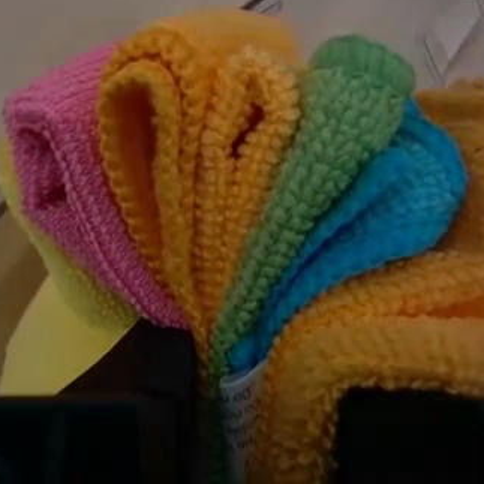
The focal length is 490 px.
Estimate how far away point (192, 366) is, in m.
0.07
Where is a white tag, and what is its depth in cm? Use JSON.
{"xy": [239, 385], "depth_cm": 7.4}
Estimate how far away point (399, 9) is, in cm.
31.3
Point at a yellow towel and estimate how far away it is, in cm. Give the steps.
Position in the image: (200, 71)
Endpoints: (101, 135), (260, 197)
Apparent size = sqrt((260 - 101)^2 + (197 - 135)^2) = 171 px
True size ≈ 2.8 cm
Distance = focal length * true size / apparent size = 490 * 2.8 / 171 = 8.0 cm
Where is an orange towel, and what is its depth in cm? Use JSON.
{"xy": [472, 319], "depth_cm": 7.0}
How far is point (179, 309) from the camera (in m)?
0.08
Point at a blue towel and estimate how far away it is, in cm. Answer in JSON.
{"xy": [388, 219], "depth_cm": 7.3}
